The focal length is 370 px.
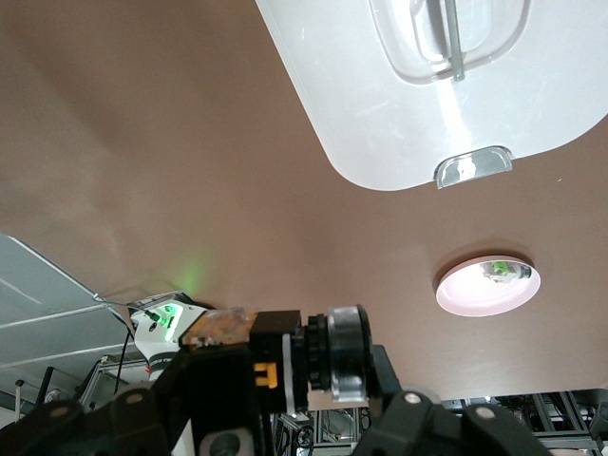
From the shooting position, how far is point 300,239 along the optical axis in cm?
63.8

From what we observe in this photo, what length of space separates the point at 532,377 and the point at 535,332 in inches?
10.71

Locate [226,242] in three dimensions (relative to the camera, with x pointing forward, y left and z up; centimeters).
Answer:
(65.2, 14.2, -1.9)

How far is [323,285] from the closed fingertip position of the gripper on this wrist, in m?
0.572

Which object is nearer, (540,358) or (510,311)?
(510,311)

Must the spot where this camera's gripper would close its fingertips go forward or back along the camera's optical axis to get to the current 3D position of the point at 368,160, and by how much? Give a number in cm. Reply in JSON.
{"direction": "forward", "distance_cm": 16.6}

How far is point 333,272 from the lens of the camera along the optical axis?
0.700 m

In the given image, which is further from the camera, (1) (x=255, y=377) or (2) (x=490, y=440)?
(1) (x=255, y=377)

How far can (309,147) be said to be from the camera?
0.498 m

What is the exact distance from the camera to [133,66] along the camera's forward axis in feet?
1.413

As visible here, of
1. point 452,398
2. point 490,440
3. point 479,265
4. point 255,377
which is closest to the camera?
point 490,440

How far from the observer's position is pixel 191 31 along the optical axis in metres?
0.399

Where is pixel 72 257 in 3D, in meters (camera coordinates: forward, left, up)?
(0.708, 0.454, -0.050)

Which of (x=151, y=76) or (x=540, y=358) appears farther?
(x=540, y=358)

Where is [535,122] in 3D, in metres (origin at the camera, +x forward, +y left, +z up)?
(0.292, -0.183, 0.088)

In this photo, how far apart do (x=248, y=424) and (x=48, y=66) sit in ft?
1.645

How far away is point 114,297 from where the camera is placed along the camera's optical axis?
0.806 meters

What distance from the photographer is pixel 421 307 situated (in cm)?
77.5

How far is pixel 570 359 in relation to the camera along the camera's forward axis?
3.008ft

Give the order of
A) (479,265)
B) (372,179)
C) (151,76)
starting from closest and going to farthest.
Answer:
(372,179) < (151,76) < (479,265)

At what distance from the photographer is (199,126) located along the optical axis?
1.589 feet

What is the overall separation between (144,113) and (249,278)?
0.368 meters

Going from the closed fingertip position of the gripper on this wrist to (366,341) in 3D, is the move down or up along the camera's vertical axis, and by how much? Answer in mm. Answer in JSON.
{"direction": "up", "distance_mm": 23}

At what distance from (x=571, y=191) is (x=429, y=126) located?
14.42 inches

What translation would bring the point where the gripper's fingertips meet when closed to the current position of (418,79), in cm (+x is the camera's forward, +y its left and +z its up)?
(11.1, -9.4, 17.7)

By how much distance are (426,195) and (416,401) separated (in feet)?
1.560

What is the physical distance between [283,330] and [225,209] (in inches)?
19.14
